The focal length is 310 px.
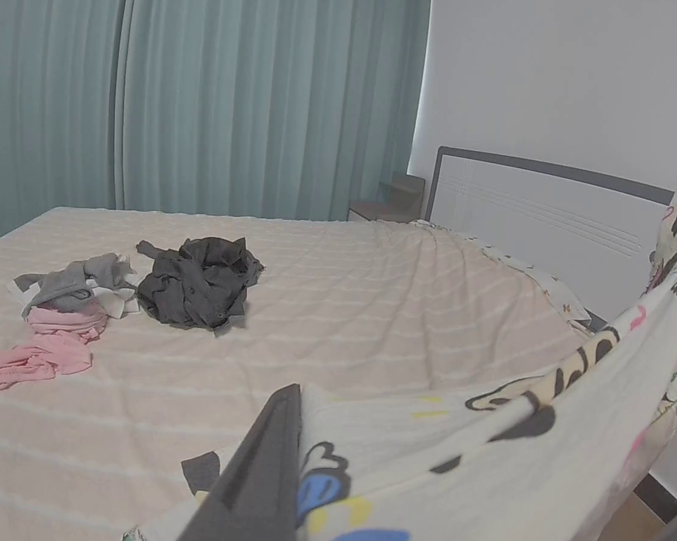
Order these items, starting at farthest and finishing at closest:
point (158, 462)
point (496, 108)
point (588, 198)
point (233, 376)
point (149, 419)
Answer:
point (496, 108) → point (588, 198) → point (233, 376) → point (149, 419) → point (158, 462)

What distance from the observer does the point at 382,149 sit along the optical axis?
187.0 centimetres

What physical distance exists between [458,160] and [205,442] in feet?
5.132

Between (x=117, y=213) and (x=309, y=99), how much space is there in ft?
3.797

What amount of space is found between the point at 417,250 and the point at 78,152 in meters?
1.715

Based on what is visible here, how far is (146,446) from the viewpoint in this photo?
35.1 centimetres

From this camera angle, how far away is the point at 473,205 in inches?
55.30

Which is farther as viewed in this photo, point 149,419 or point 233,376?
point 233,376

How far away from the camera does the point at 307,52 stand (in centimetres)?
142.3

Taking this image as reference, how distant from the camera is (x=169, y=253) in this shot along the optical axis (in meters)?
0.633

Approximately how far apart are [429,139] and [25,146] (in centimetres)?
230.8

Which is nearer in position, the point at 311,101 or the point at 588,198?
the point at 588,198

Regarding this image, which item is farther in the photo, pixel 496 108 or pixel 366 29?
pixel 366 29

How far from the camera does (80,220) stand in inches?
40.54

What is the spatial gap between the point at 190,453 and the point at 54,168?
1.734 metres

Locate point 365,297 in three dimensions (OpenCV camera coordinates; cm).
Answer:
(7.5, 7.5, 86.8)

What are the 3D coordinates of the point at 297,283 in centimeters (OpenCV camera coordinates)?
(-11.4, 3.9, 88.5)

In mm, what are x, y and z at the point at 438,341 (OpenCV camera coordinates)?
(218, 158, 677)

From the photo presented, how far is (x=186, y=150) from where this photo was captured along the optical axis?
1437 millimetres

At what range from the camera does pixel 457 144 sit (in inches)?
59.32

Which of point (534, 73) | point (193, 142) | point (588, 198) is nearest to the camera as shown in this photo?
point (588, 198)

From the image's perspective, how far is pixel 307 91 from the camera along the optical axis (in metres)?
1.509

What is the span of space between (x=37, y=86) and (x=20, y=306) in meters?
1.400
